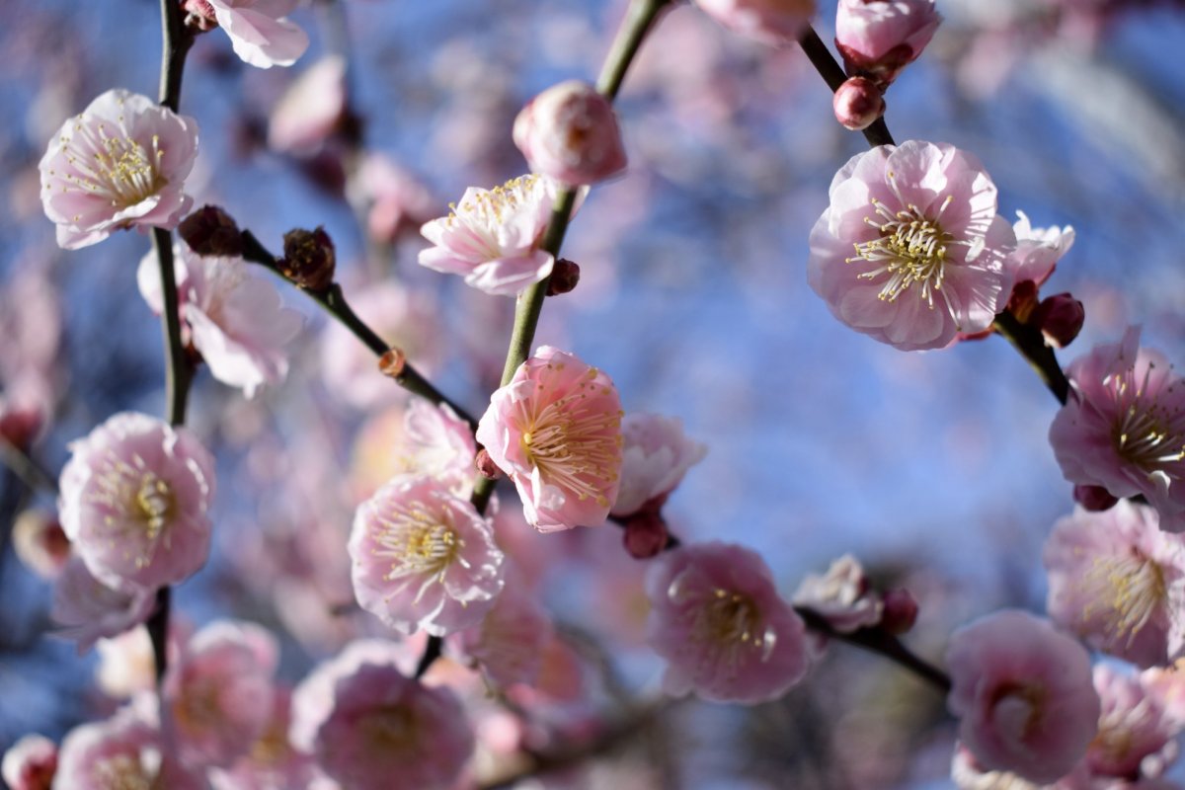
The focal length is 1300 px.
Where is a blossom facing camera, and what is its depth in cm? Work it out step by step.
Position in the image: (911, 247)
Endpoints: (895, 147), (930, 346)
Apparent size = √((930 - 895)² + (346 - 147)²) = 202 px
Physical size ≈ 2.8 cm
Depth = focal length · physical size / apparent size = 1300 · 2.8 / 202 = 18.0 cm
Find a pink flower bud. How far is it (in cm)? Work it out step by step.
Position in the image: (570, 134)
Endpoints: (522, 108), (624, 166)
Apparent size = √((624 - 522)² + (166 - 108)²) = 117 px
Physical size ≈ 1.4 cm
Depth = focal length · physical size / apparent size = 1300 · 1.4 / 117 = 15.6 cm
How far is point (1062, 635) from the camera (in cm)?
21.3
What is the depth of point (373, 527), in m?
0.190
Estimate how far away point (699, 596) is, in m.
0.210
